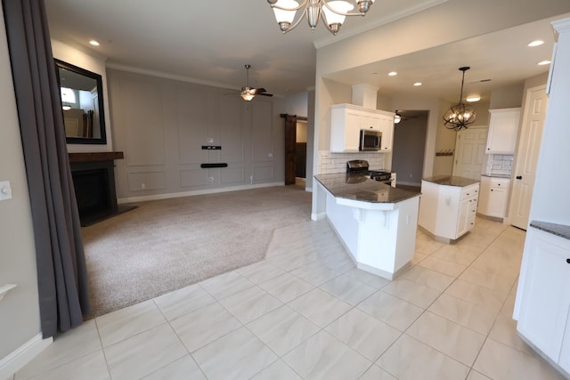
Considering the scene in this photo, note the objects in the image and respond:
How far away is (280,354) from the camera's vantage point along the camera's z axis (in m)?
1.74

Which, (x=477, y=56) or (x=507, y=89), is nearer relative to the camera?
(x=477, y=56)

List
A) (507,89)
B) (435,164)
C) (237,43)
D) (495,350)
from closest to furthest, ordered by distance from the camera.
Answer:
(495,350), (237,43), (507,89), (435,164)

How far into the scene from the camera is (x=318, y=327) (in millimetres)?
2010

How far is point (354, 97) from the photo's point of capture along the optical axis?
16.8 feet

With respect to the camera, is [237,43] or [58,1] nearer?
[58,1]

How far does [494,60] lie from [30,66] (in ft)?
16.6

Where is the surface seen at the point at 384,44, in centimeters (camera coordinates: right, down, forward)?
(133, -195, 346)

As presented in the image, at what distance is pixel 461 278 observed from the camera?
9.18 feet

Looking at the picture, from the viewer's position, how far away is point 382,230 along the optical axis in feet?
9.00

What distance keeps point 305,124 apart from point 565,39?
388 inches

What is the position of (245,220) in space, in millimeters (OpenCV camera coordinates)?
(-750, 573, 4883)

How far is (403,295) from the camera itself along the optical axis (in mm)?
2455

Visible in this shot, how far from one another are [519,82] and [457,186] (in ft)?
10.1

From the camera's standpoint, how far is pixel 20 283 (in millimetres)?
1605

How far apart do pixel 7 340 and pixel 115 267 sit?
1427mm

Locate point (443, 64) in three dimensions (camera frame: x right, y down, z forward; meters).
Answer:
(2.28, -1.81, 3.73)

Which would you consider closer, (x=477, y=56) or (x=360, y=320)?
(x=360, y=320)

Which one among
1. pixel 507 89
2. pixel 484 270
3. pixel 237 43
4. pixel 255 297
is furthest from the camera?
pixel 507 89

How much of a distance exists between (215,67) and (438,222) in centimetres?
533

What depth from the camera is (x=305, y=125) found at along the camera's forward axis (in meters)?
11.4

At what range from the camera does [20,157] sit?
1.59m

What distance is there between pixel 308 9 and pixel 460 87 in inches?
192
